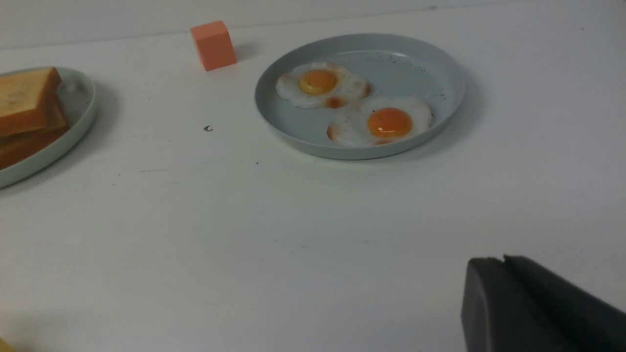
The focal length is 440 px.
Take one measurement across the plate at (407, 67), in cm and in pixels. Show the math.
True size ≈ 18.4 cm
Opposite edges: (255, 96), (462, 96)
Size in pixels = 462 − 255 = 207 px
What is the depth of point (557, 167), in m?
0.327
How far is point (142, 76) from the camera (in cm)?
48.7
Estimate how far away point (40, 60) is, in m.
0.541
